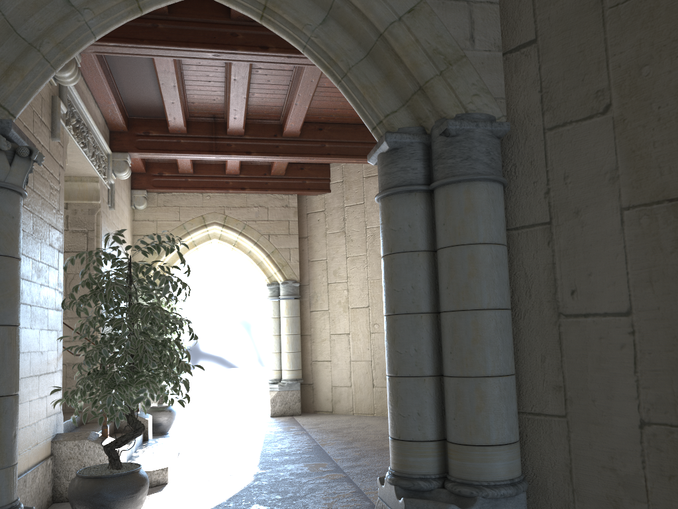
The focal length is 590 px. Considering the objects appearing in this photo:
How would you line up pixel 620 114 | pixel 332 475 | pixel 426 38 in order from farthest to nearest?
pixel 332 475
pixel 426 38
pixel 620 114

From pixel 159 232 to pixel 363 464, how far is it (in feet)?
14.5

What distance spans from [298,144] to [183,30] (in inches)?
98.7

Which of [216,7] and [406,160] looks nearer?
[406,160]

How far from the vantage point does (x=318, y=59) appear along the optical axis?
2.29m

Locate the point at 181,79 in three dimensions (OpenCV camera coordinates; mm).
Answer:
(-1393, -1787, 5195)

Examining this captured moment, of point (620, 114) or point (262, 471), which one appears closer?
point (620, 114)

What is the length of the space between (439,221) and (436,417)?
0.72 metres

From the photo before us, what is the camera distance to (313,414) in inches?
302

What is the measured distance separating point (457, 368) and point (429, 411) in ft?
0.66

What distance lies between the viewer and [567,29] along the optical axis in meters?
2.07

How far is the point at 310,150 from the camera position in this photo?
6.37 metres

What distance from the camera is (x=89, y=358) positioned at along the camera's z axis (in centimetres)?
305

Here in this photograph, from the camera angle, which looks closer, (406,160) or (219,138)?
(406,160)

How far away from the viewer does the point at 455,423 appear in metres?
2.06

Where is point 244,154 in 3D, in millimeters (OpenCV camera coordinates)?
(-1000, -1352, 6214)

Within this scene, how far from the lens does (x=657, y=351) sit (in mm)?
1803

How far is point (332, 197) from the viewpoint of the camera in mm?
7883

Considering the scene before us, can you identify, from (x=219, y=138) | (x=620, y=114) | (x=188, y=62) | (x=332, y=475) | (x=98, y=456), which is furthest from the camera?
(x=219, y=138)

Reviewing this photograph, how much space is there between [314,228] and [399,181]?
5831mm

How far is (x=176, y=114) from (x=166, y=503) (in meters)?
3.58

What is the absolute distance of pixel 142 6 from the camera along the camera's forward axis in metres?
2.17

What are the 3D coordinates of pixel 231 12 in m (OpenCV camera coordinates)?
(-0.72, -1.79, 3.90)
